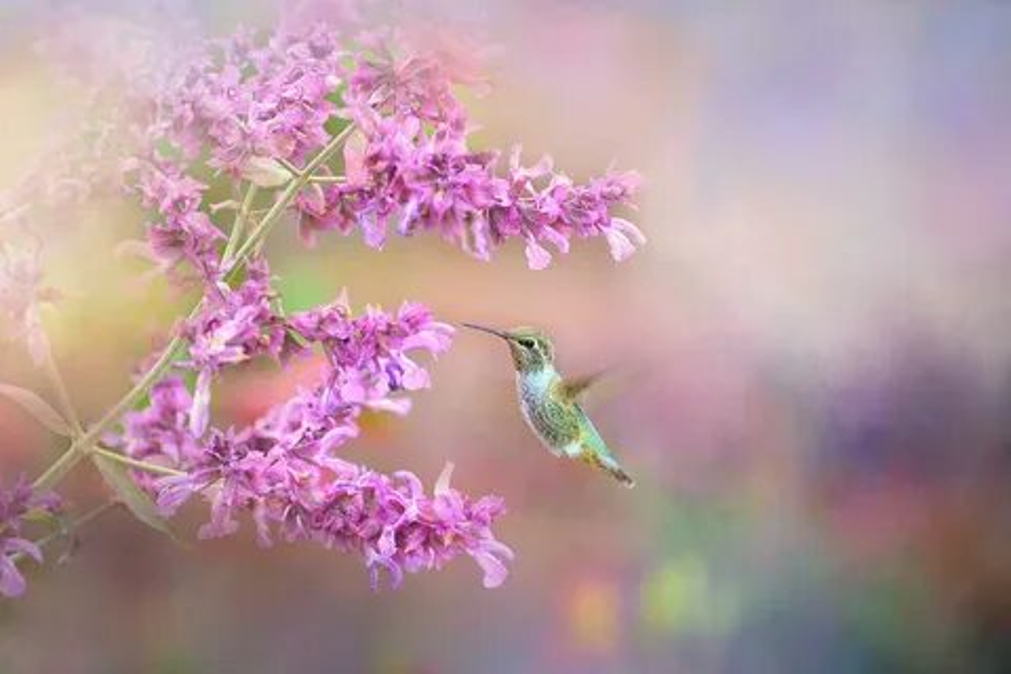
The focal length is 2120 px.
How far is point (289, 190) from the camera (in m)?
0.820
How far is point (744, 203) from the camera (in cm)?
100.9
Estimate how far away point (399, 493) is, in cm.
81.6
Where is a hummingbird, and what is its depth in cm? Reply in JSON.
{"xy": [554, 401], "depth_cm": 92.1}
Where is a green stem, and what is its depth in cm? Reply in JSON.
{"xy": [175, 342], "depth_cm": 81.1}
